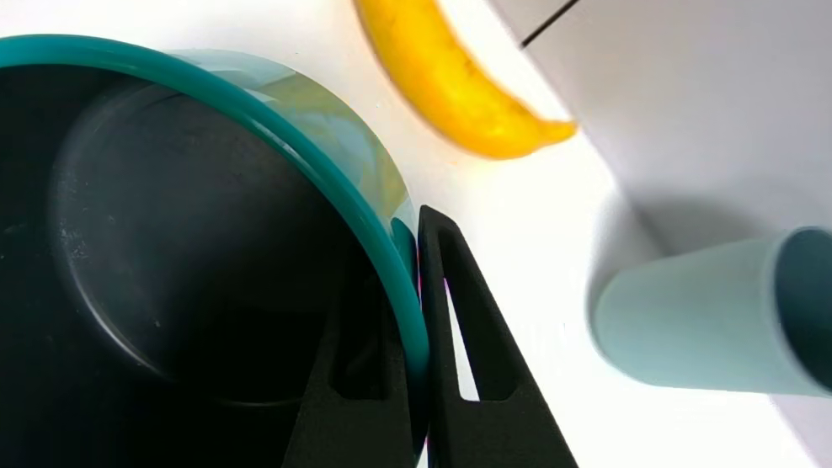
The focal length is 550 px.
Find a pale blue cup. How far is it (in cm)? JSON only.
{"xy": [748, 315], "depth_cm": 22.6}
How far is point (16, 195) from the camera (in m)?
0.107
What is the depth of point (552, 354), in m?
0.329
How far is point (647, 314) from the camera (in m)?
0.284
